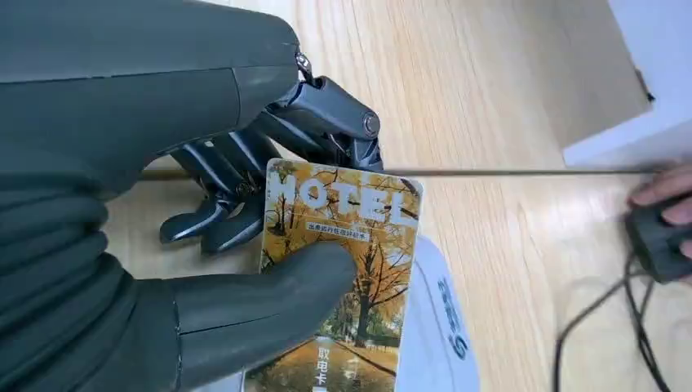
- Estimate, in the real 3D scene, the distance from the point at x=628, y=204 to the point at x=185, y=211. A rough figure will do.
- Somewhere around 335 mm.
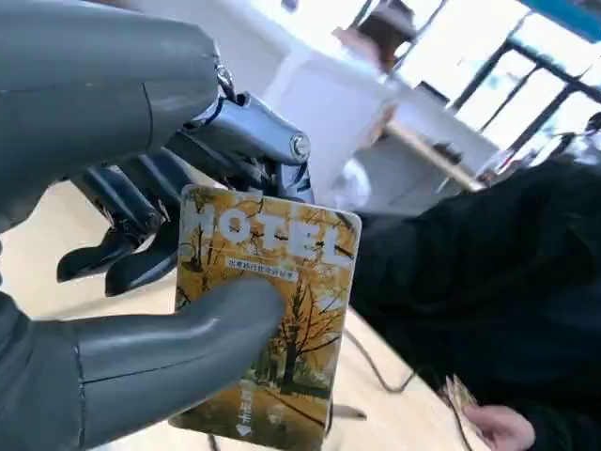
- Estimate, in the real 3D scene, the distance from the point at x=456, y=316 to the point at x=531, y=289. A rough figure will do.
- Somewhere around 112 mm.
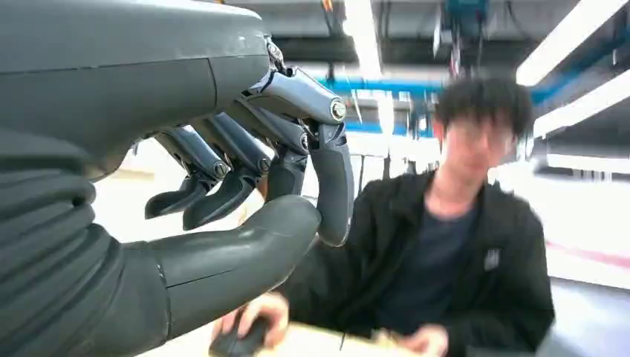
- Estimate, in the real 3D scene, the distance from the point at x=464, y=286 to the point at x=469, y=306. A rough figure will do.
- Somewhere around 46 mm.
